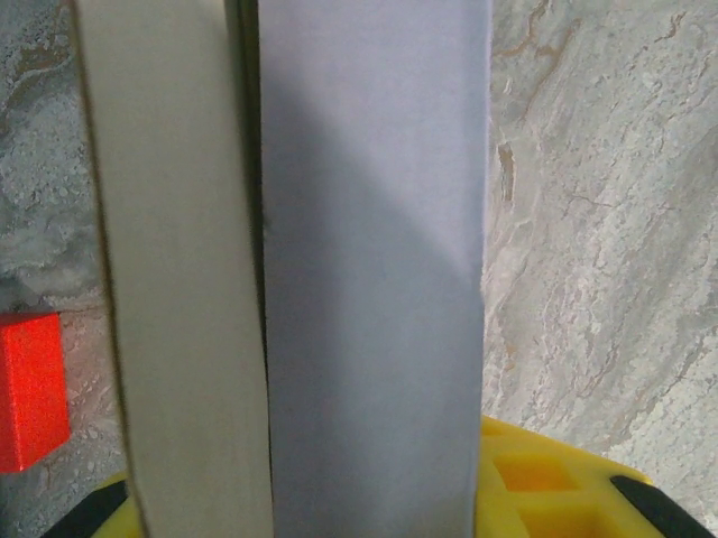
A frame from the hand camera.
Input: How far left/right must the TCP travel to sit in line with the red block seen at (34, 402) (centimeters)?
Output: 13.9 centimeters left or so.
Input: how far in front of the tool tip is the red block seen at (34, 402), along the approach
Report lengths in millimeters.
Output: Looks like 69 millimeters.
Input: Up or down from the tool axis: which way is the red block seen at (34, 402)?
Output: Shift down.
